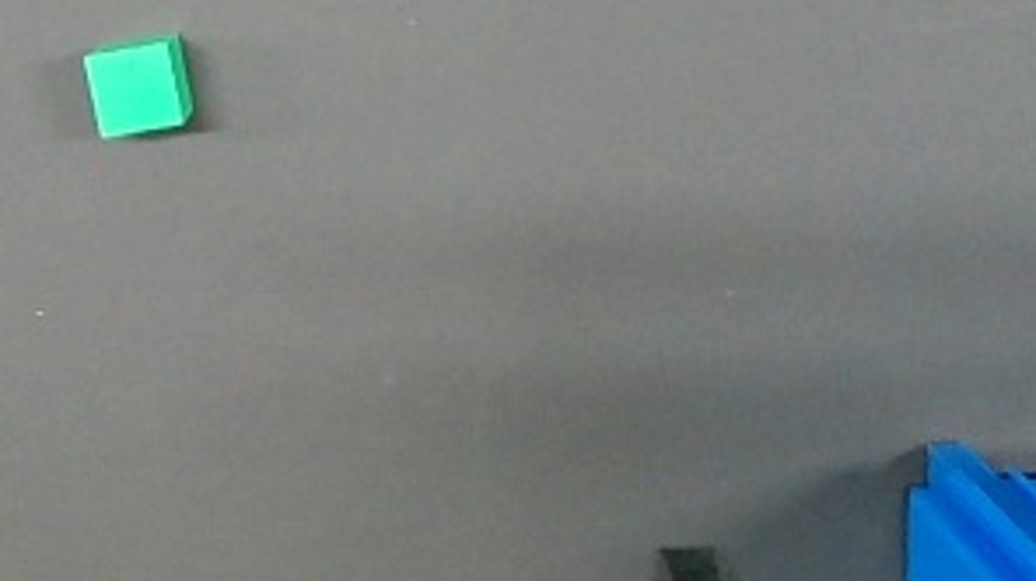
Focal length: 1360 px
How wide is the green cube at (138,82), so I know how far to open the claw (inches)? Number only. 1.6
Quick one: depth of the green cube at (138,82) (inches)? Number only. 22.0
